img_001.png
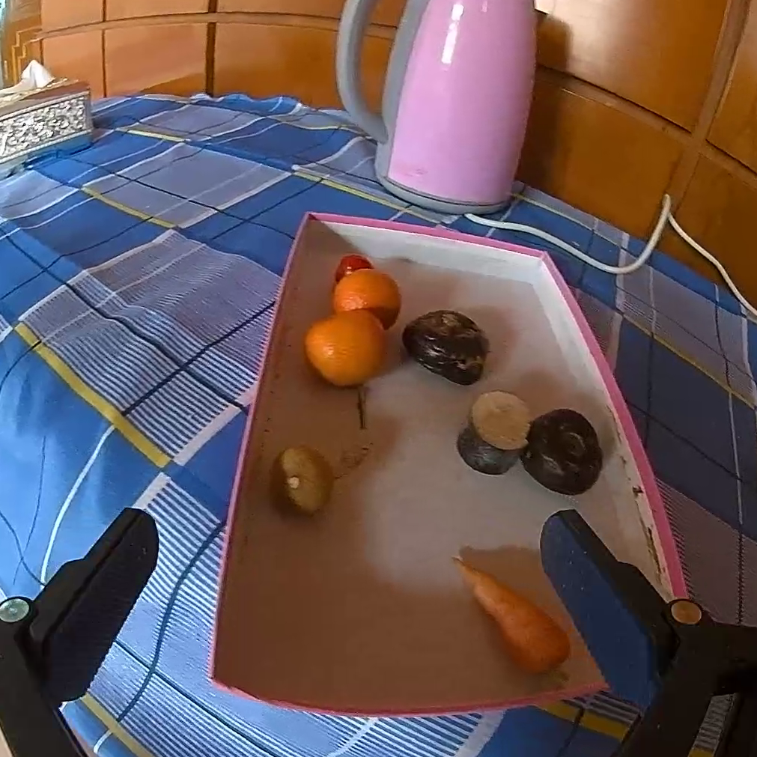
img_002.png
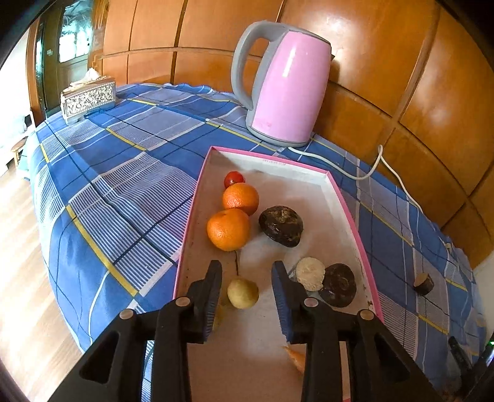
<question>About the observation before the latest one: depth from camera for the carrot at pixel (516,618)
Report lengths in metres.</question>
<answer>0.149 meters</answer>
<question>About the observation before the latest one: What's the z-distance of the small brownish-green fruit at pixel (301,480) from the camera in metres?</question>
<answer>0.177 meters</answer>
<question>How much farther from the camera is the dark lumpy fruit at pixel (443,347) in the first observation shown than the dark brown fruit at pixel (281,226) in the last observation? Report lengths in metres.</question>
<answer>0.054 meters</answer>
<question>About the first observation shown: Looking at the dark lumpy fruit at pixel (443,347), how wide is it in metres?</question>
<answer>0.049 meters</answer>
